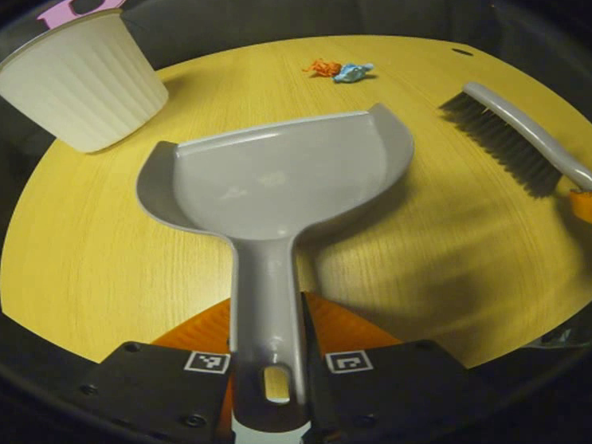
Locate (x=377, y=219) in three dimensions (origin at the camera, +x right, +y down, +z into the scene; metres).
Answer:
(0.058, -0.001, 0.174)

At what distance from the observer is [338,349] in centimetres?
8.5

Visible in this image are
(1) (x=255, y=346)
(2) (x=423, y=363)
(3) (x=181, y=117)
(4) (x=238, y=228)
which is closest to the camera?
(2) (x=423, y=363)

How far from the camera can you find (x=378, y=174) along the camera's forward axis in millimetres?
187

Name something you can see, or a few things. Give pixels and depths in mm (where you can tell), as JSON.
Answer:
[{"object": "white ribbed garbage bin", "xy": [82, 81]}, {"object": "grey dustpan", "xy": [277, 173], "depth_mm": 200}, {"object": "broom", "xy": [509, 137]}, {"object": "wooden desktop", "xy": [102, 253], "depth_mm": 187}]

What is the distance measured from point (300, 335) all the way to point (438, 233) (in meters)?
0.128

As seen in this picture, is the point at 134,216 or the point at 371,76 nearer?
the point at 134,216

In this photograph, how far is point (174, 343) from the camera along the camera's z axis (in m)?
0.084

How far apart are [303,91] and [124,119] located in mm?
241

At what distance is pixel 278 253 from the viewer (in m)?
0.132

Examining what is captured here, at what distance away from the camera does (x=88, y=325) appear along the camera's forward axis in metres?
0.149

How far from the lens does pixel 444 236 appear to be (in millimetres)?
160

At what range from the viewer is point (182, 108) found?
29.4 centimetres

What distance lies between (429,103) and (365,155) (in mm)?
147

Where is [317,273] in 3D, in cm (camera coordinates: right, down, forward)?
(1.4, 3.7, 16.1)

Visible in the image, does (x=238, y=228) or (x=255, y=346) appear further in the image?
(x=238, y=228)

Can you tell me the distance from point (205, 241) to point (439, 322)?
176 millimetres

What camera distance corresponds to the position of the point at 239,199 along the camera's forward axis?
193mm
